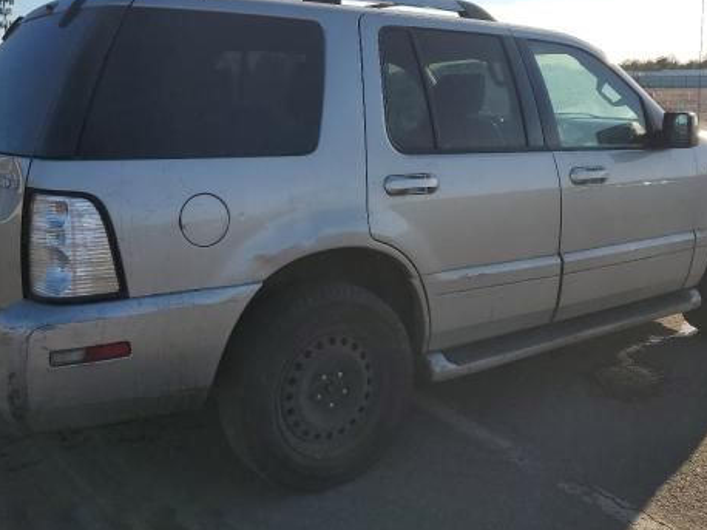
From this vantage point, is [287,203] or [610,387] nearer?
[287,203]

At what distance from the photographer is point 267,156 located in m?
2.98

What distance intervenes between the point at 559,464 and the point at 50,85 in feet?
8.61

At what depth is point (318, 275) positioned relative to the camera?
3.25 meters

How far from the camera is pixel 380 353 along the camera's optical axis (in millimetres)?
3393

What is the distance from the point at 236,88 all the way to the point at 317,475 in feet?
5.19

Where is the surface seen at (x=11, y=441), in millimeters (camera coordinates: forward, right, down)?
(3719, -1597, 820)

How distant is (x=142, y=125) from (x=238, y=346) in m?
0.91

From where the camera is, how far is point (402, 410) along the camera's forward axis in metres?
3.52

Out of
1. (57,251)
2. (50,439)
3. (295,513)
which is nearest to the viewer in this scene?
(57,251)

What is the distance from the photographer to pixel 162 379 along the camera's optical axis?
9.38 feet

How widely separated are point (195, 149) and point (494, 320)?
174 cm

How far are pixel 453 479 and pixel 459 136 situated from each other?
1.51 meters

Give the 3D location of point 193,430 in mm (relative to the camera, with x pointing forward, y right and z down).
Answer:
(3865, -774, 797)

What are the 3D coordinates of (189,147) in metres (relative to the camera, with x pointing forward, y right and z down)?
(2.83, -0.59, -0.42)

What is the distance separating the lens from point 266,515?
3148 mm

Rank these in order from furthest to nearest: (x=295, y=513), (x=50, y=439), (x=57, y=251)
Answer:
(x=50, y=439) > (x=295, y=513) > (x=57, y=251)

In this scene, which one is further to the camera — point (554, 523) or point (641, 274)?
point (641, 274)

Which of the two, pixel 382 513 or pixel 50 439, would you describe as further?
pixel 50 439

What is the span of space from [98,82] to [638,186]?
2910mm

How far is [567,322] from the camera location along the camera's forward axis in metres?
4.22

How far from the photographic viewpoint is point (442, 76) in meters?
3.64

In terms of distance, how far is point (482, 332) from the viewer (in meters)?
3.83
